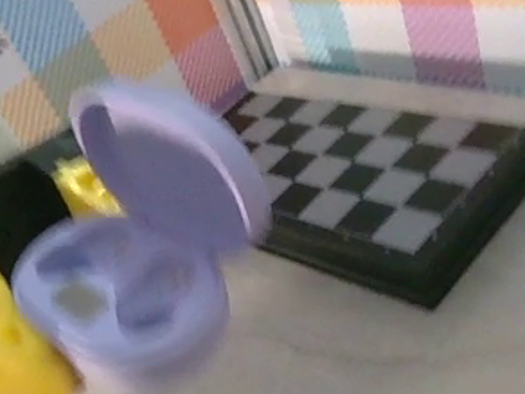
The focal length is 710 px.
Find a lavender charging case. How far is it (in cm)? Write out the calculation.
Position in the image: (126, 292)
Opposite edges: (98, 377), (190, 101)
Size in pixels = √((190 - 98)² + (377 - 101)²) = 291 px
Physical size ≈ 6.3 cm
Distance = focal length · physical size / size in pixels = 710 · 6.3 / 291 = 15.4 cm
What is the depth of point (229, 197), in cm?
15.3
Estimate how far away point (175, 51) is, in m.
0.918
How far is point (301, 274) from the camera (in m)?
0.620
